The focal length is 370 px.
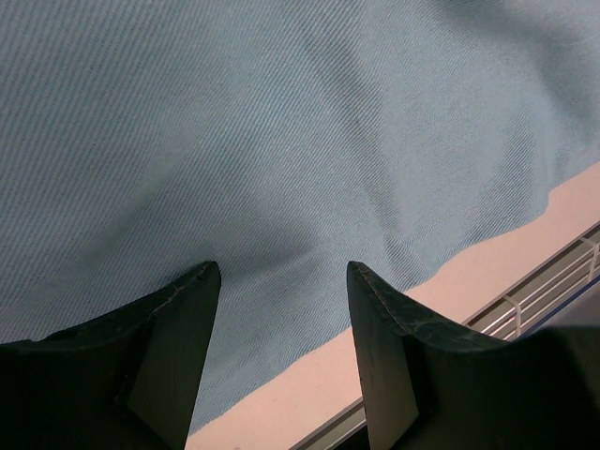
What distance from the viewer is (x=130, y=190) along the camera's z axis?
0.118 m

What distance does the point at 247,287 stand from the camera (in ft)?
0.544

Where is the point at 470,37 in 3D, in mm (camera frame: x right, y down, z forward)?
(72, -77, 147)

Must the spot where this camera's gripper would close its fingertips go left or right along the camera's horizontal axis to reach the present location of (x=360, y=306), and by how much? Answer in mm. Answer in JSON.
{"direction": "right", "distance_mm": 27}

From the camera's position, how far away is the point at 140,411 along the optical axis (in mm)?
80

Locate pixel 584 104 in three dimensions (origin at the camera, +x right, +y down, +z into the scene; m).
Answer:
(0.163, -0.069, 0.203)

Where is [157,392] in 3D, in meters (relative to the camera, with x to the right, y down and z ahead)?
(-0.033, 0.040, 0.089)

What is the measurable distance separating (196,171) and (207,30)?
44 millimetres

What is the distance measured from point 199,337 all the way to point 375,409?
63 millimetres

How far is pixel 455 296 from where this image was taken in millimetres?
258

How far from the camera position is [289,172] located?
14.3cm

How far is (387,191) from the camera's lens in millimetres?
172

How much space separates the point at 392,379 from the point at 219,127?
92 millimetres

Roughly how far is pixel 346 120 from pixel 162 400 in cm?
11.3

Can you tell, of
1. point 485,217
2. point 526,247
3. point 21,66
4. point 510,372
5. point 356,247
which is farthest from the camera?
point 526,247

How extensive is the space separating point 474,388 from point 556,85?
19.9cm

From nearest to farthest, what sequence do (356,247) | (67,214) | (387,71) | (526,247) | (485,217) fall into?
(67,214), (387,71), (356,247), (485,217), (526,247)

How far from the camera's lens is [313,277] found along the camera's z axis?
0.178 meters

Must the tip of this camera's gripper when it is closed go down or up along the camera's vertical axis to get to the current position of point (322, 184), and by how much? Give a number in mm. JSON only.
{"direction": "up", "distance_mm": 35}

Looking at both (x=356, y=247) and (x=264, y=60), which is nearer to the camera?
(x=264, y=60)

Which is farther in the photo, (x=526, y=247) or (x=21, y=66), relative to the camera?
(x=526, y=247)

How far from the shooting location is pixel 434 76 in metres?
0.149

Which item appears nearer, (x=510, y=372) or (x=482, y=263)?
(x=510, y=372)

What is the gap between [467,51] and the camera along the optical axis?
0.150 m

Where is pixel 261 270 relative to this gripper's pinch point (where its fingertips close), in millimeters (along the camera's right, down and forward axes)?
(-9, 2, 14)

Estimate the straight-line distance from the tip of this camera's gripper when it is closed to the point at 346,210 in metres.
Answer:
0.043

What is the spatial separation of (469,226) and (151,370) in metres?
0.195
